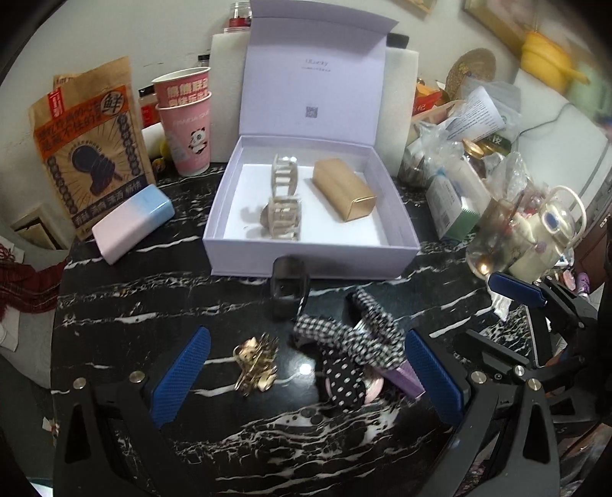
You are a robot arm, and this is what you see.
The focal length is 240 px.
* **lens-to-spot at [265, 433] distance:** 16 cm.
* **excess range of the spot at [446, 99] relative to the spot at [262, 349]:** 25 cm.
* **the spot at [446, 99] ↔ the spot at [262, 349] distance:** 70 cm.
